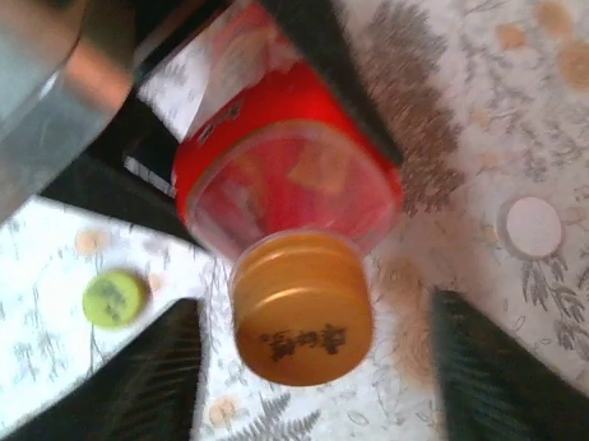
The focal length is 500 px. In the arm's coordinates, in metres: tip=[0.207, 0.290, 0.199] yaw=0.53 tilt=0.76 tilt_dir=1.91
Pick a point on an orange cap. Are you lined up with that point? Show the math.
Orange cap: at (302, 307)
Spot straight below the gripper: (318, 318)
Error right in the picture ≈ -0.003 m
Error up in the picture ≈ 0.002 m
Picture right, in the arm's axes = (cos(yaw), sin(yaw)) = (cos(0.53), sin(0.53)) = (0.863, 0.506)
Picture up, in the arm's axes = (-sin(yaw), cos(yaw)) = (-0.506, 0.863)
Move = error right · picture right + error up · picture up = -0.003 · (0.863, 0.506) + 0.002 · (-0.506, 0.863) = (-0.004, 0.000) m
Target = tip + move = (0.207, 0.290) + (-0.004, 0.000) = (0.203, 0.290) m
Distance to move = √((-0.004)² + 0.000²) = 0.004 m
Lined up (within 0.02 m)? 0.004 < 0.02, so yes
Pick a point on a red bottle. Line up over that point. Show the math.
Red bottle: at (281, 159)
Spot straight below the gripper: (318, 318)
Error right in the picture ≈ -0.005 m
Error up in the picture ≈ 0.037 m
Picture right, in the arm's axes = (cos(yaw), sin(yaw)) = (cos(0.53), sin(0.53)) = (0.863, 0.506)
Picture up, in the arm's axes = (-sin(yaw), cos(yaw)) = (-0.506, 0.863)
Move = error right · picture right + error up · picture up = -0.005 · (0.863, 0.506) + 0.037 · (-0.506, 0.863) = (-0.023, 0.029) m
Target = tip + move = (0.207, 0.290) + (-0.023, 0.029) = (0.184, 0.319) m
Distance to move = √((-0.023)² + 0.029²) = 0.037 m
Lined up already (within 0.02 m)? 0.037 ≥ 0.02, so no
